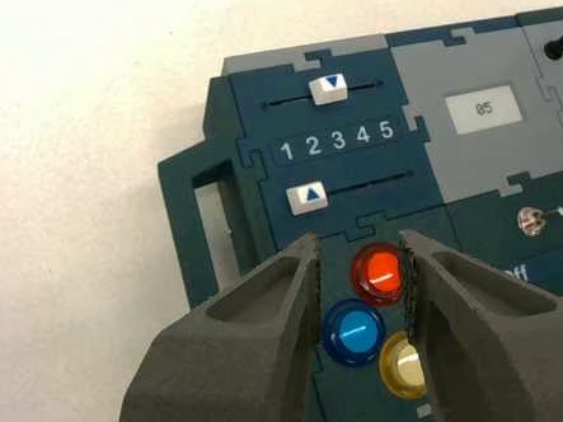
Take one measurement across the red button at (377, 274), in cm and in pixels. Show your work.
Actual size ≈ 3.2 cm
Edge pixels: (377, 242), (377, 304)
Size in pixels = 304 − 242 = 62 px
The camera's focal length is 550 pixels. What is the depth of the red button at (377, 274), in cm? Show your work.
Distance from the camera = focal length × actual size / size in pixels = 550 × 3.2 / 62 = 28.4 cm
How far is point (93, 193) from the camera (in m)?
0.351
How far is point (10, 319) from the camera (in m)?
0.318
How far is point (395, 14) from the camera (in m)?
0.453
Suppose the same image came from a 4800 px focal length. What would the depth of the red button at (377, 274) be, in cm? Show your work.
Distance from the camera = focal length × actual size / size in pixels = 4800 × 3.2 / 62 = 247.7 cm
